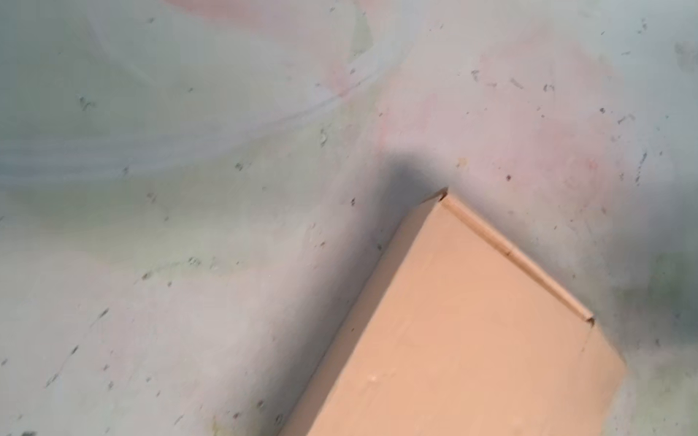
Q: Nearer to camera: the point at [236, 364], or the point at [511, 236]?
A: point at [236, 364]
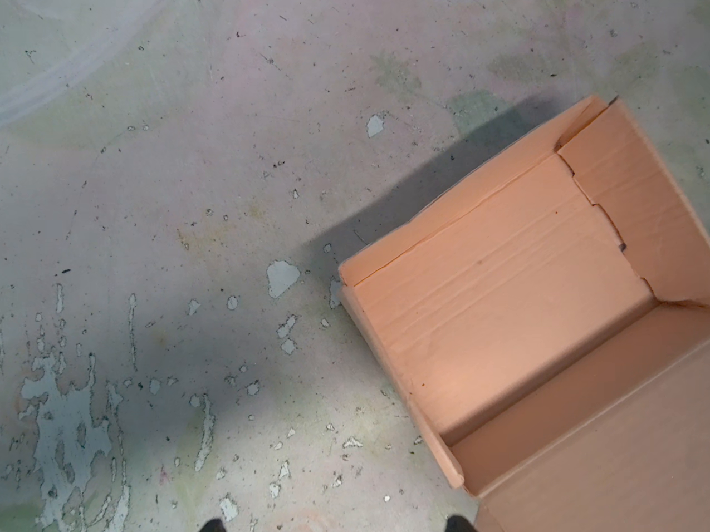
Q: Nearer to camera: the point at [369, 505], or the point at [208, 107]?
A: point at [369, 505]
